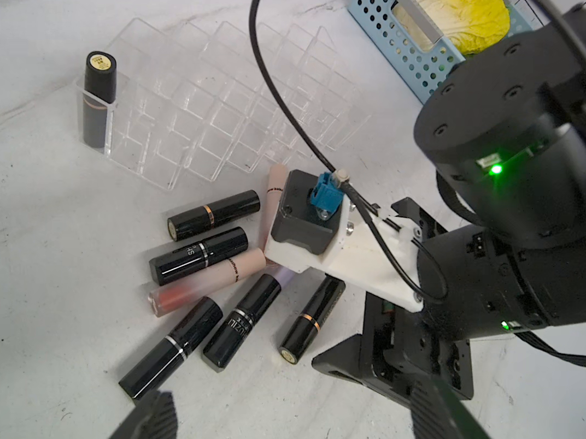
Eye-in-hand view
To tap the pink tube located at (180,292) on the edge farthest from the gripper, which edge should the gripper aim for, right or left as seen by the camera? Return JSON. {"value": "left"}
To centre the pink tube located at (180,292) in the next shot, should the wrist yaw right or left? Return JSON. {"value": "left"}
